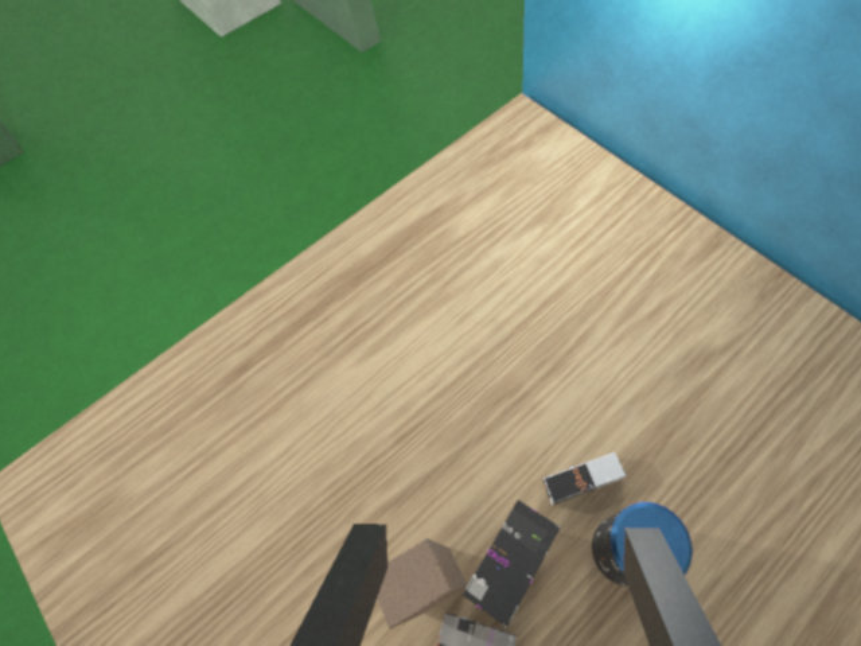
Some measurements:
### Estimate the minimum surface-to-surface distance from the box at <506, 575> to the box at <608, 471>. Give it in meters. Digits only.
0.033

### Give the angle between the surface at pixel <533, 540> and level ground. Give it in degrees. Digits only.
0

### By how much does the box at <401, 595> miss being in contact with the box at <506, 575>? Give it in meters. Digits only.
0.010

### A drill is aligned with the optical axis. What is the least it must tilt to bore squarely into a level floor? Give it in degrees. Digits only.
28

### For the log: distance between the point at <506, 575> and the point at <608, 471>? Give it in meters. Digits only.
0.212

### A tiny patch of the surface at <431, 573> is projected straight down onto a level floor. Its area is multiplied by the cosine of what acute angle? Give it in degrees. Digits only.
0

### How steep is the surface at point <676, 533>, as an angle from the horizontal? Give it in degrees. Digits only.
1

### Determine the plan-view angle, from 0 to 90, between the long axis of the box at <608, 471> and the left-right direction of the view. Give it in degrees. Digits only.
16

